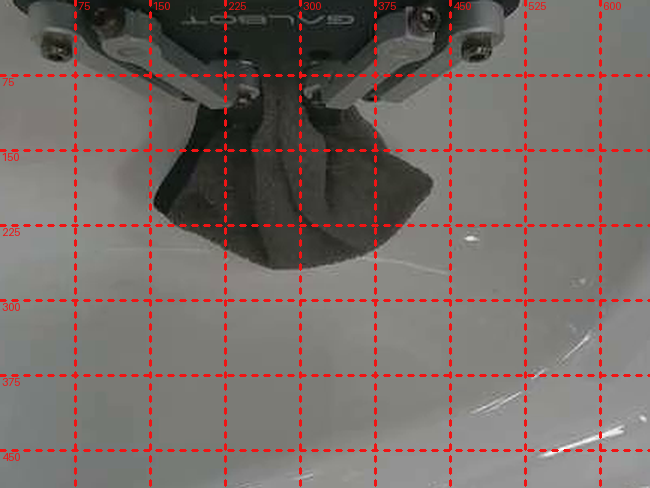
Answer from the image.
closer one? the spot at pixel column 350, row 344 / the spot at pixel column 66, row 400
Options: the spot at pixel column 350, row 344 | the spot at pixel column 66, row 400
the spot at pixel column 66, row 400
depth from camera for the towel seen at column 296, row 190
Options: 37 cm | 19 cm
19 cm
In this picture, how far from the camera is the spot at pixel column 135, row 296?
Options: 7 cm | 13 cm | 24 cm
24 cm
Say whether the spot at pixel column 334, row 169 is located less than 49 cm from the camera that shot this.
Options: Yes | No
Yes
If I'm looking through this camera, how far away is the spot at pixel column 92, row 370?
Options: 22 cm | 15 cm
22 cm
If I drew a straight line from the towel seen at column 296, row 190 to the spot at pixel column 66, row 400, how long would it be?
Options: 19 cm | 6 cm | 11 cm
11 cm
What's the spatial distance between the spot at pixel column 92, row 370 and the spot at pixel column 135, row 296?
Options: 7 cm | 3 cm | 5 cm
3 cm
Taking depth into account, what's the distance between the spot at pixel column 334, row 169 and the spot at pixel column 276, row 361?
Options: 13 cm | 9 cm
9 cm
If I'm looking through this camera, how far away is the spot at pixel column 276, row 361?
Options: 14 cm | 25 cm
25 cm
